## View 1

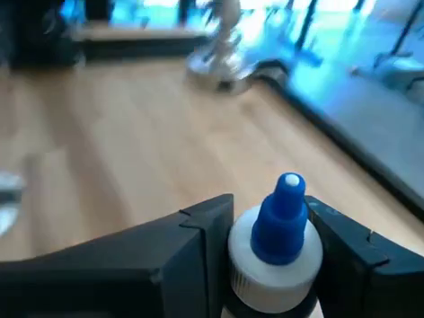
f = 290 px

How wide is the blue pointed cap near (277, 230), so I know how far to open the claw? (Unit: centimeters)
1.2 centimetres
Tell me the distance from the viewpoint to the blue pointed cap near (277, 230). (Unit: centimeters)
6.9 centimetres
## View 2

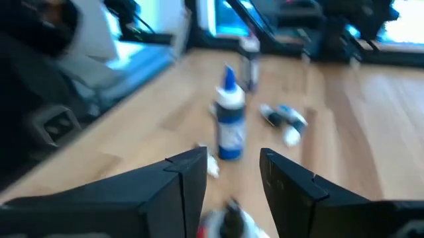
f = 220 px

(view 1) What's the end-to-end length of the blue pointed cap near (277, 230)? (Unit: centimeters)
2.3 centimetres
